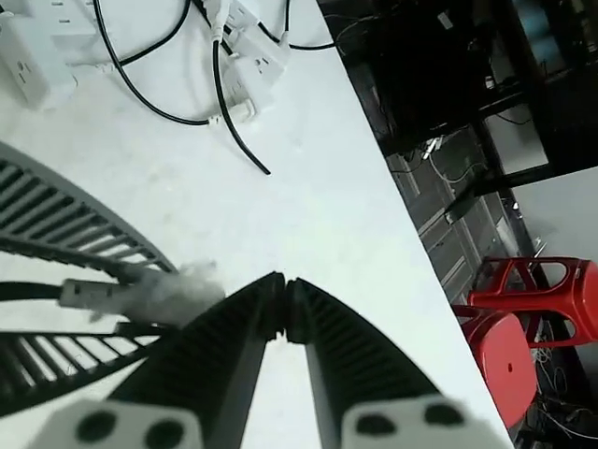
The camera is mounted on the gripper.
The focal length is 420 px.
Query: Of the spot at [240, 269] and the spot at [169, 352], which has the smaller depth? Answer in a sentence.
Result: Checking the spot at [240, 269] against the spot at [169, 352], the one with less depth is the spot at [169, 352].
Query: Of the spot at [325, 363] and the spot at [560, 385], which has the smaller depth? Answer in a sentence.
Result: Checking the spot at [325, 363] against the spot at [560, 385], the one with less depth is the spot at [325, 363].
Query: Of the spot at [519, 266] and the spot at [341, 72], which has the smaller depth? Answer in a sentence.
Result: Checking the spot at [519, 266] against the spot at [341, 72], the one with less depth is the spot at [341, 72].
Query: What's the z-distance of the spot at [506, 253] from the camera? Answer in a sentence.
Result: In camera coordinates, the spot at [506, 253] has a depth of 213.1 centimetres.
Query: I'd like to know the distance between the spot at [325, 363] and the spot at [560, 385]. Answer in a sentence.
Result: The actual distance between the spot at [325, 363] and the spot at [560, 385] is close to 260.5 centimetres.
